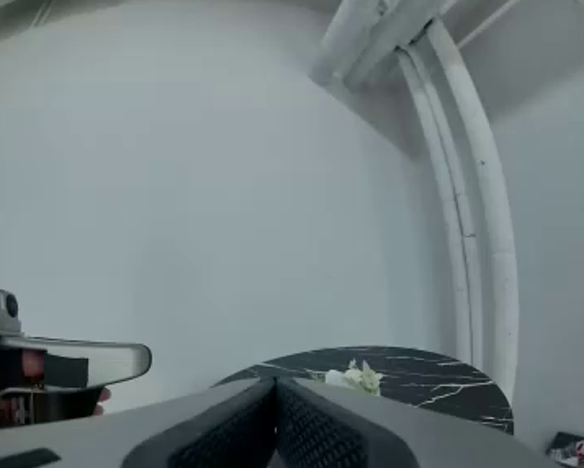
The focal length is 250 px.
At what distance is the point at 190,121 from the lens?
3.111 ft

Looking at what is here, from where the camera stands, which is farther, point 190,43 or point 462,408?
point 190,43

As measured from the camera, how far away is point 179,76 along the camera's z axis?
0.971 meters

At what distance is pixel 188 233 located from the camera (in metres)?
0.867

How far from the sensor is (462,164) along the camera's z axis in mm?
820

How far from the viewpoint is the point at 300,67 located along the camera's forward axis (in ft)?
3.800

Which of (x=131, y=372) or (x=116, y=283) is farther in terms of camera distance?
(x=116, y=283)

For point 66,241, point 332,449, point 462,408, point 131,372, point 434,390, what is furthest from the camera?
point 66,241

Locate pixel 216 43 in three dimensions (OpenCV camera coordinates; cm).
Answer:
(-35.9, -95.9, 105.8)

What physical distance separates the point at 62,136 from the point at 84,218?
0.399 meters

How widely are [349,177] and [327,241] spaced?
31.9 centimetres

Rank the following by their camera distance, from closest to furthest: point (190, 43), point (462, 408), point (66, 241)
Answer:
point (462, 408) < point (66, 241) < point (190, 43)

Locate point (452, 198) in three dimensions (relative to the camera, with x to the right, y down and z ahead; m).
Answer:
(0.605, -0.143, 0.855)

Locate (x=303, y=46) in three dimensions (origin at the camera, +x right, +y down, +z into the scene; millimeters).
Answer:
(70, -1019, 1196)

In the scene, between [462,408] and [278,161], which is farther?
[278,161]

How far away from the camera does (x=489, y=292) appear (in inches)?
28.68

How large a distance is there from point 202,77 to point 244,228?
28.72 inches

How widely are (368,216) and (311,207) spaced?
0.906 ft

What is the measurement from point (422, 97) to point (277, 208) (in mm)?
772

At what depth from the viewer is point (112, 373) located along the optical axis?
0.128 metres

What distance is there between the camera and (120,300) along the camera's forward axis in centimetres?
75.6

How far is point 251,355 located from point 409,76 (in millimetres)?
1340

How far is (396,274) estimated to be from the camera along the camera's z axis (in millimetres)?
1086
